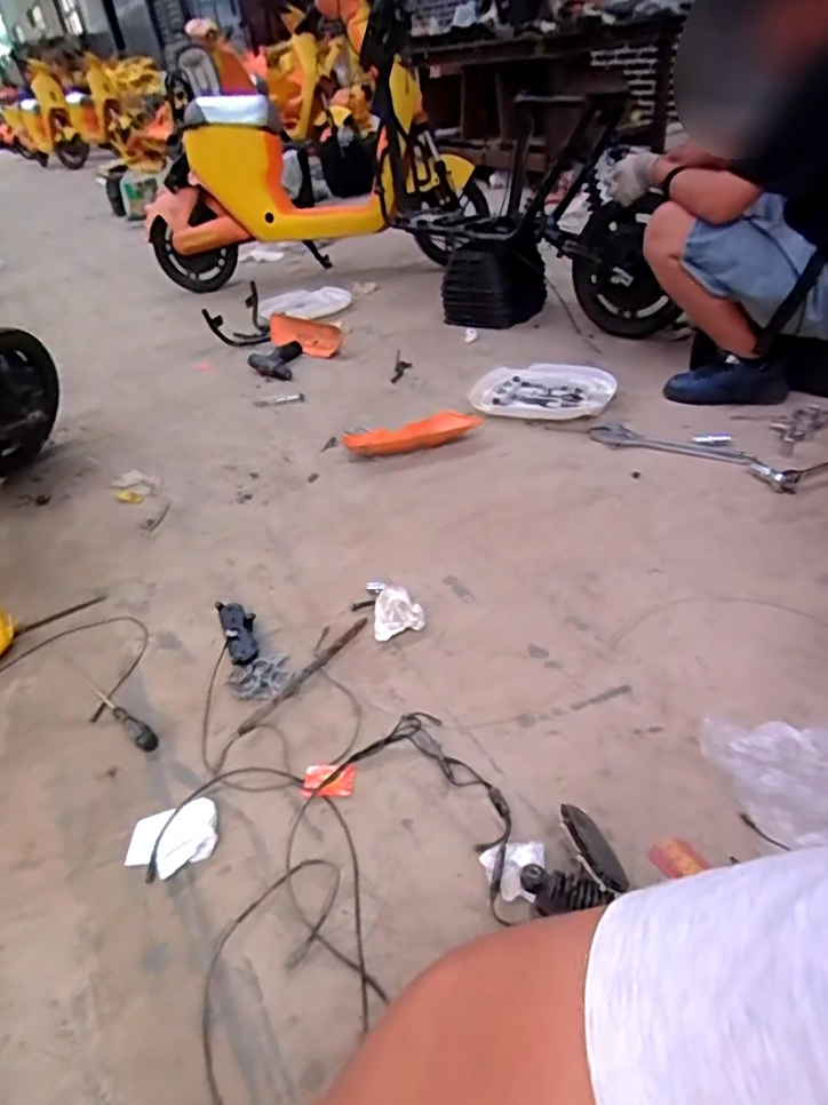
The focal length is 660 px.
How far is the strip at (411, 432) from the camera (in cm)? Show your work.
Edge pixels: (348, 450), (481, 420)
Real size ~ 33.6 cm
Apparent size = sqrt((481 - 348)**2 + (450 - 420)**2) = 136 px
Depth = focal length * real size / apparent size = 660 * 33.6 / 136 = 163.1 cm
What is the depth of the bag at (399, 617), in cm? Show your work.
Edge pixels: (383, 585), (383, 642)
Real size ~ 10.1 cm
Apparent size = 642 - 585 = 57 px
Depth = focal length * real size / apparent size = 660 * 10.1 / 57 = 116.9 cm
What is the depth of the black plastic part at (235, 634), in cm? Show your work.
Edge pixels: (232, 602), (248, 665)
Real size ~ 11.3 cm
Apparent size = sqrt((248 - 232)**2 + (665 - 602)**2) = 65 px
Depth = focal length * real size / apparent size = 660 * 11.3 / 65 = 114.7 cm
